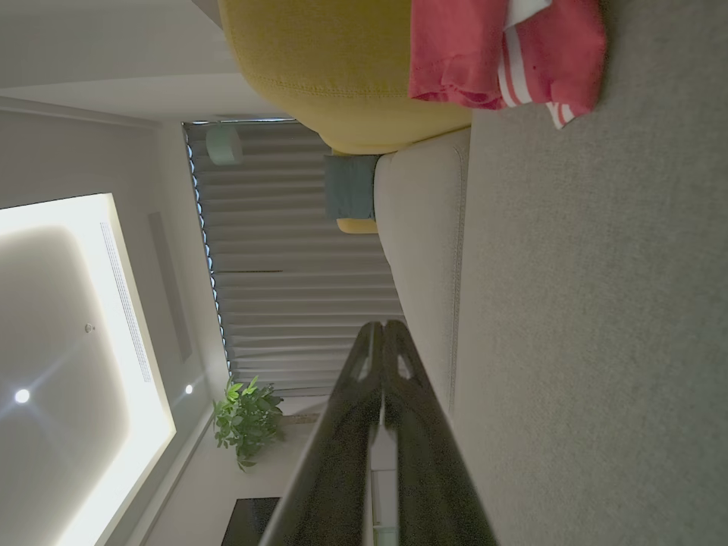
Which is the closer of the two, the garment near [501, 52] or the surface at [152, 450]? -> the garment near [501, 52]
Pick the farther one: the surface at [436, 332] or the surface at [614, 515]. -> the surface at [436, 332]
I'd like to know which is nearer the camera: the surface at [643, 319] or the surface at [236, 35]. -> the surface at [643, 319]
Estimate how far from the lens the surface at [218, 374] is. (in cm) Roughly is fine. Write numbers in words. -> four hundred five centimetres
How far into the scene is the surface at [536, 130], counting from the camera in cm? Roughly is fine. Write numbers in words. -> twenty-three centimetres
I'm wondering how far the surface at [614, 515] is from the garment near [501, 52]. (in cm) Roughly is fine. Write numbers in words. -> twenty-three centimetres
